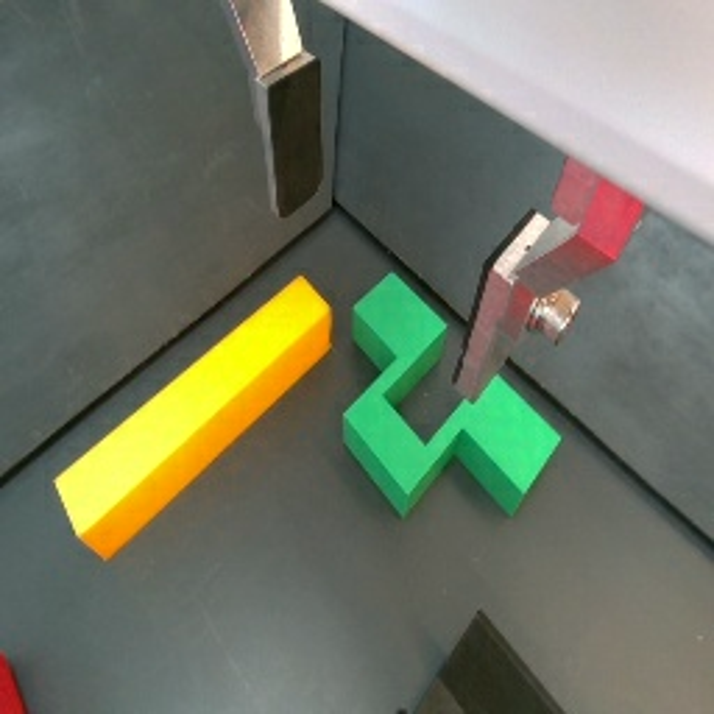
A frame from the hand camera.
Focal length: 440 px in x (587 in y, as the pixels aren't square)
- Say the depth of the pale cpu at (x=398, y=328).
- pale cpu not visible
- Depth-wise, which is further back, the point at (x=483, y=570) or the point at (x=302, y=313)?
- the point at (x=302, y=313)
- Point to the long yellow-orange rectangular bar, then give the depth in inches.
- (x=202, y=416), 11.4 in
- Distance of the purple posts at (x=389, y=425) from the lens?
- purple posts not visible
